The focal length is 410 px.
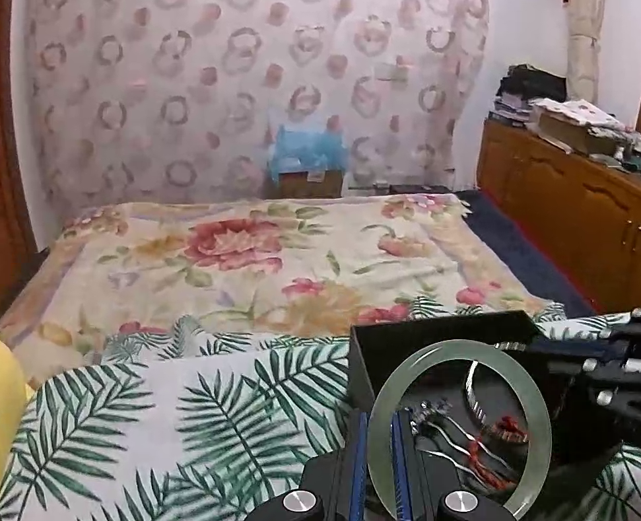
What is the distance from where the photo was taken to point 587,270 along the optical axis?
1404mm

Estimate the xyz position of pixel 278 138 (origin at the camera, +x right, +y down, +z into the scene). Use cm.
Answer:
(-21.8, -61.0, 197.5)

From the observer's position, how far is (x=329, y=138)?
6.488 feet

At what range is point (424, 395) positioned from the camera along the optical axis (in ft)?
0.86

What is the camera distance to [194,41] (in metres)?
1.65

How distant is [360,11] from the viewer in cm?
172.4

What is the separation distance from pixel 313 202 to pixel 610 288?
1170mm

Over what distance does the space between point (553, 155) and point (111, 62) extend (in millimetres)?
2097

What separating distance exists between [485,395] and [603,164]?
1597 millimetres

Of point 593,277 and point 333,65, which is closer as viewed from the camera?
point 593,277

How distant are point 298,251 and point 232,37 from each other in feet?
4.16

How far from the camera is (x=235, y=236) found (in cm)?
113.2

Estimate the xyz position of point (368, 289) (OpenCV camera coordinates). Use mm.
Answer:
(106, 65, 905)

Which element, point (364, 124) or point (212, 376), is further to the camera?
point (364, 124)

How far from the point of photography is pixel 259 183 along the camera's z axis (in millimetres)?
2050

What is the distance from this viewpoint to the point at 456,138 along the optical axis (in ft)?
6.94

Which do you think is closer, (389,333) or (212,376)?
(389,333)
